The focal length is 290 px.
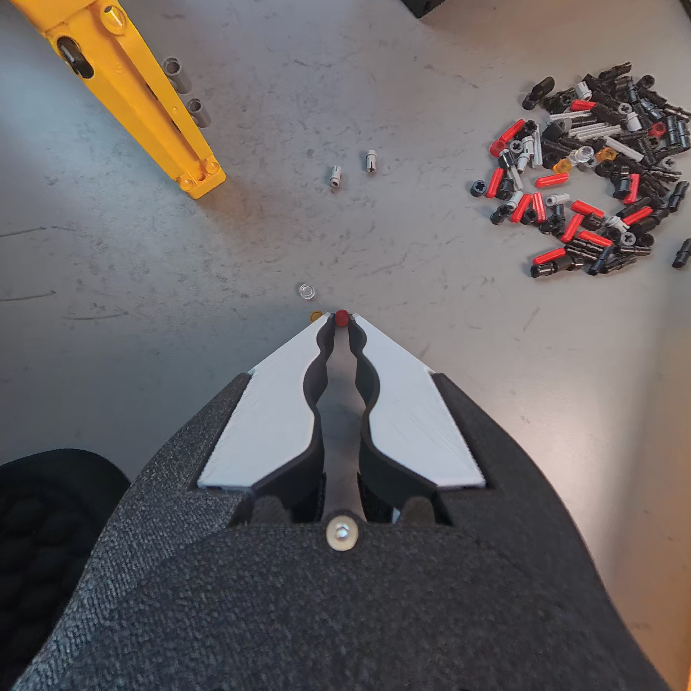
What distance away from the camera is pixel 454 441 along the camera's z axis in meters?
0.07

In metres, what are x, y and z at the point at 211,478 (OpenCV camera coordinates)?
(-0.030, 0.030, 0.064)

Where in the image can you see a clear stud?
[306,290]

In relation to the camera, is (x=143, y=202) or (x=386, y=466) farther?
(x=143, y=202)

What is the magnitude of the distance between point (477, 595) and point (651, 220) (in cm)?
20.5

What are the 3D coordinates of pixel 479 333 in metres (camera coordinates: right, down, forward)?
(0.071, -0.006, 0.155)

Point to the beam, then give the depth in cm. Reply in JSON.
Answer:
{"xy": [138, 97], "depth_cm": 11.0}

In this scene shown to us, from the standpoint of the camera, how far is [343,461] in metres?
0.15

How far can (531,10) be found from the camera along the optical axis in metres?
0.17

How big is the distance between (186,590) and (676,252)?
249 mm

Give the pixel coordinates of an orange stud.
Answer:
(316, 316)

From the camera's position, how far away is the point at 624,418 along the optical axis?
0.492 ft

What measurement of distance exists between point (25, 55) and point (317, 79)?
0.562ft

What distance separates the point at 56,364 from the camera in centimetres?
15.4

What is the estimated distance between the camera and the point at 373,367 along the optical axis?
0.10 meters

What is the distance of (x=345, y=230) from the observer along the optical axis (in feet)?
0.53

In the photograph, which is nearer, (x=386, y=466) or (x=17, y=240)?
(x=386, y=466)

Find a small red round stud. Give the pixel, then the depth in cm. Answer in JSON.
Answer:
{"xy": [341, 317], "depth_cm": 15.3}

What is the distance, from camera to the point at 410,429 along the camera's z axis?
0.249ft

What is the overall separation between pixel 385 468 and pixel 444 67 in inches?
8.63
